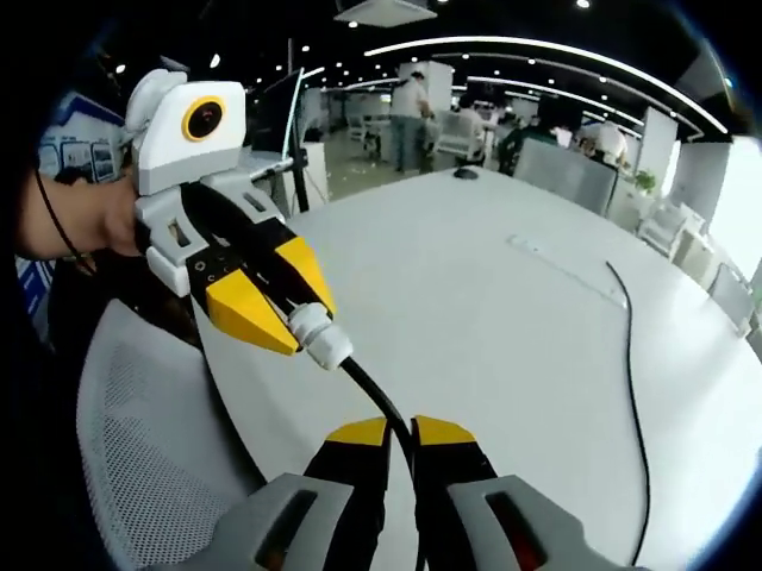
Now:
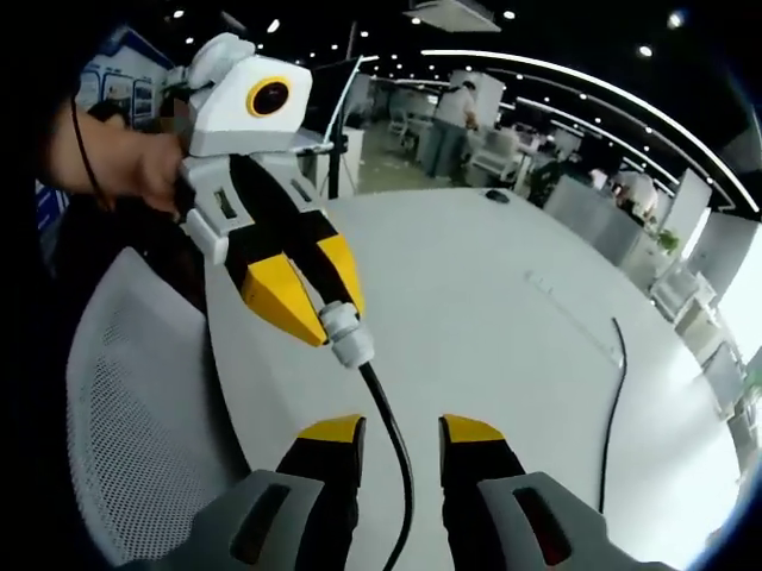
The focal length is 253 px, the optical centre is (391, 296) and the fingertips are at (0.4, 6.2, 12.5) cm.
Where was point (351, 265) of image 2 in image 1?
[316, 265]
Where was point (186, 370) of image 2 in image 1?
[193, 407]
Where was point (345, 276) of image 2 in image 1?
[309, 277]
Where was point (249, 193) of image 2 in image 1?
[201, 217]
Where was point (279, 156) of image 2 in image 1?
[228, 174]
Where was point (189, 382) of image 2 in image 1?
[199, 418]
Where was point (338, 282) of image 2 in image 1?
[302, 284]
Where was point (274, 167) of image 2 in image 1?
[224, 185]
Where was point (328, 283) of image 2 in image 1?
[291, 288]
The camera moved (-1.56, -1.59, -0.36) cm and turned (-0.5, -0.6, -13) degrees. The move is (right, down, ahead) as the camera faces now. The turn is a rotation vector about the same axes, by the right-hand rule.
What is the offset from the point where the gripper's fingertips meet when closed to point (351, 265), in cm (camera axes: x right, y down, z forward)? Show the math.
Same point in image 1: (316, 265)
Lens distortion: too large to triangulate
Depth ~ 14.1 cm
Right of the camera = (x - centre x) * depth / focal length = (351 - 391) * 14.1 / 253 = -2.2 cm
Down from the camera = (y - centre y) * depth / focal length = (265 - 296) * 14.1 / 253 = -1.7 cm
Offset = (right, down, depth) - fingertips = (-2.2, -1.7, 14.1) - (0.4, 6.2, 12.5) = (-2.6, -7.9, 1.6) cm
Between the fingers? no
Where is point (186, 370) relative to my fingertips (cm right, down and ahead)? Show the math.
Same point in image 1: (193, 407)
Lens distortion: too large to triangulate
Depth ~ 21.6 cm
Right of the camera ~ -24.5 cm
Down from the camera ~ 8.9 cm
Offset = (right, down, depth) - fingertips = (-24.5, 8.9, 21.6) - (0.4, 6.2, 12.5) = (-24.9, 2.7, 9.1) cm
Between the fingers? no
